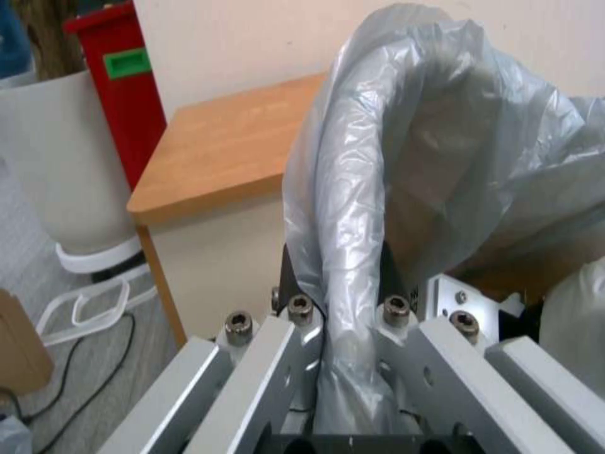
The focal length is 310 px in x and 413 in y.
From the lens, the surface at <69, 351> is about 82.1 cm away.
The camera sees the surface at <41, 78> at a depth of 84.9 cm.
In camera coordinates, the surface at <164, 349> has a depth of 78.3 cm.
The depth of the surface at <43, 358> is 75.6 cm.
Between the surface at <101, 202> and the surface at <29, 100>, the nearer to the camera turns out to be the surface at <29, 100>.
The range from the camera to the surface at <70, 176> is 82.6 cm.
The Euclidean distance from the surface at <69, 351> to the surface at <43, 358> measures 6.7 cm.
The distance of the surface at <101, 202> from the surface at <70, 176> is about 8.8 cm.
